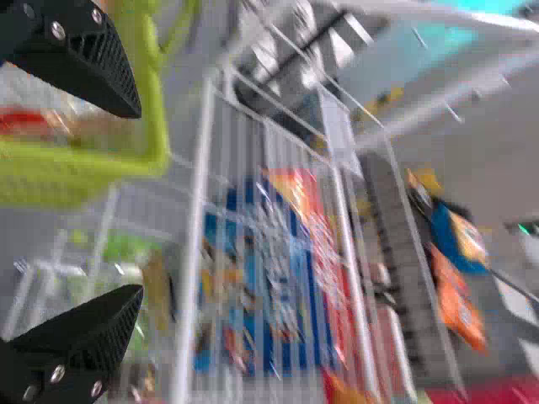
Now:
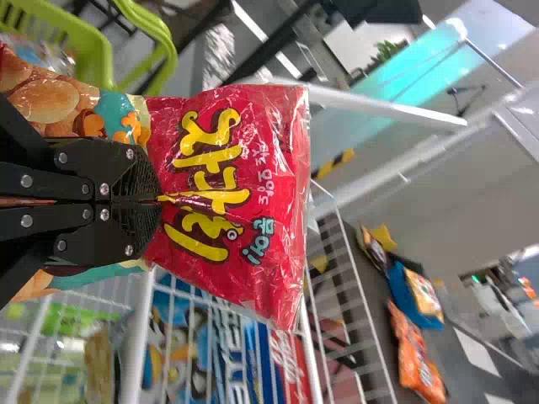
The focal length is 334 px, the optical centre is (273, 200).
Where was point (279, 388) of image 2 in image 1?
[324, 313]
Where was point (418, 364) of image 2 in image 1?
[459, 306]
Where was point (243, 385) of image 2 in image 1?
[290, 308]
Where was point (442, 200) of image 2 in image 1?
[499, 141]
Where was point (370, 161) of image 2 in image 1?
[419, 99]
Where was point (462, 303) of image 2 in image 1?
[506, 253]
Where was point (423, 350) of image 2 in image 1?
[464, 294]
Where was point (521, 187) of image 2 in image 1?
out of view
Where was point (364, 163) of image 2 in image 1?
[412, 102]
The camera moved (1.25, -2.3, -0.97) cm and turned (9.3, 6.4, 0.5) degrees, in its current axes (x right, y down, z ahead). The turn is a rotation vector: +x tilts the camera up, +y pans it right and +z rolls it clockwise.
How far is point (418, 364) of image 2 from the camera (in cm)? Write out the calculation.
In image 1: (459, 306)
Lens distortion: small
Corrected for the turn = (459, 306) rotated by (-9.3, -6.4, -0.5) degrees = (424, 360)
Disparity in x = 424 - 418 = 6 px, too small to triangulate
Estimated depth ≈ 106.6 cm
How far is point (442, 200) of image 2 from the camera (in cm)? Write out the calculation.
In image 1: (499, 141)
Lens distortion: small
Corrected for the turn = (499, 141) rotated by (-9.3, -6.4, -0.5) degrees = (445, 196)
Disparity in y = 196 - 200 = -4 px, too small to triangulate
Estimated depth ≈ 151.7 cm
